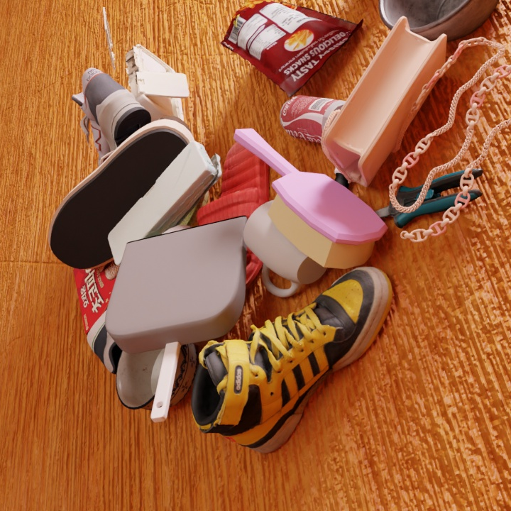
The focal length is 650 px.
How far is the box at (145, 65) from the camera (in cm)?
104.7
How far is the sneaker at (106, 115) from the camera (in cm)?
102.9
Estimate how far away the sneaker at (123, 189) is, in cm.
97.6
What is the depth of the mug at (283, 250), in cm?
74.3
